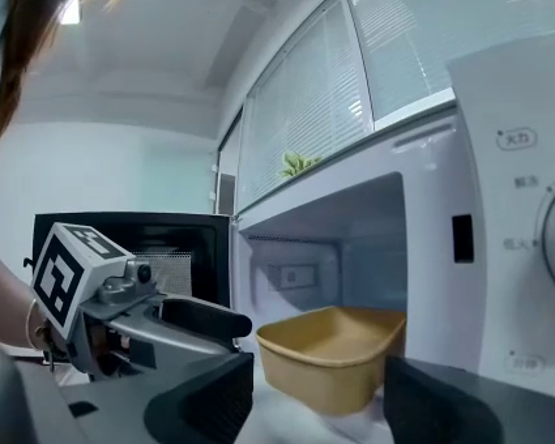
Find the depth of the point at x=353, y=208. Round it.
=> 19cm
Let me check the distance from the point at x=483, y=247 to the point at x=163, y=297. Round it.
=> 26cm
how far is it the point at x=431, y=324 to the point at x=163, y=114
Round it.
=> 296cm
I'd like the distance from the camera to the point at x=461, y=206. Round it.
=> 7cm
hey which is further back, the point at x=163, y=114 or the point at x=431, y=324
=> The point at x=163, y=114
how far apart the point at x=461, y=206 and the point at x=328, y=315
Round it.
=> 21cm
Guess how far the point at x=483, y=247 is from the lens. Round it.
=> 6cm
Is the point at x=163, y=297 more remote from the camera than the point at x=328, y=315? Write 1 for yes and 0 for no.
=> 0
